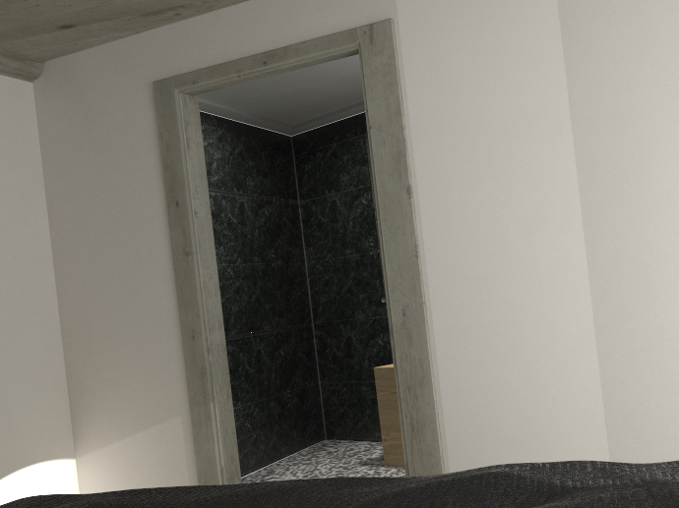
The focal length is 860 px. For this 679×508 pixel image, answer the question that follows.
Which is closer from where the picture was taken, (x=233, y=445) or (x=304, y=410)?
(x=233, y=445)

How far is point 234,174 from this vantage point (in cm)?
722

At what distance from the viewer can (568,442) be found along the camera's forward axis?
366cm

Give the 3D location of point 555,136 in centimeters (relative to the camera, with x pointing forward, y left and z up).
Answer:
(369, -94, 52)

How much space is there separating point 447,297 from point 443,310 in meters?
0.06

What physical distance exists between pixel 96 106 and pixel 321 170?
295cm

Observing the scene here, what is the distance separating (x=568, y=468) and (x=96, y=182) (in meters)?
3.78

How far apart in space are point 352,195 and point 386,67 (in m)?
3.51

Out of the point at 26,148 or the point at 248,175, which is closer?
the point at 26,148

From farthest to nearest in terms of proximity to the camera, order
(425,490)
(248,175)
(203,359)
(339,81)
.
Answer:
(248,175) → (339,81) → (203,359) → (425,490)

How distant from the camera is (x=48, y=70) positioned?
5345mm

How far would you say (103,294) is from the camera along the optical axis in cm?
514

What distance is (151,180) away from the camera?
194 inches

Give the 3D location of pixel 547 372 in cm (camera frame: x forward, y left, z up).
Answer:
(370, -91, -53)

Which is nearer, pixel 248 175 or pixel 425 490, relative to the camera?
pixel 425 490

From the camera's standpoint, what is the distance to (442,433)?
391 centimetres

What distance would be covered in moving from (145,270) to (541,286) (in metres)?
2.28

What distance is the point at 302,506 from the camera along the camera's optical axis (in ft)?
6.81

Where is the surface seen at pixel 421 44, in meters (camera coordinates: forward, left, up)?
(3.96, -0.38, 0.96)

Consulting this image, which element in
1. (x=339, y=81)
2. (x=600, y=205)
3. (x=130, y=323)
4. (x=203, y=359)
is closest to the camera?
(x=600, y=205)

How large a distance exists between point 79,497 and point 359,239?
5.03 metres

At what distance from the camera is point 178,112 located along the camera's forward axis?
4778mm

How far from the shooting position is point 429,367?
155 inches
